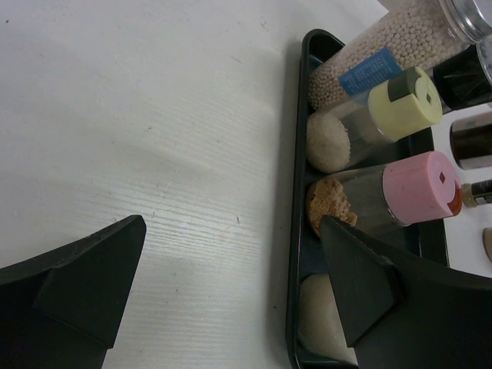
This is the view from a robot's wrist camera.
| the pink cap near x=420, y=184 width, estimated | 5.5 centimetres. |
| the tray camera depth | 37.0 centimetres. |
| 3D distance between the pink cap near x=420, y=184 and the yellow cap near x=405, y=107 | 5.8 centimetres. |
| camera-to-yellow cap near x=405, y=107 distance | 21.3 centimetres. |
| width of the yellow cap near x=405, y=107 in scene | 5.6 centimetres. |
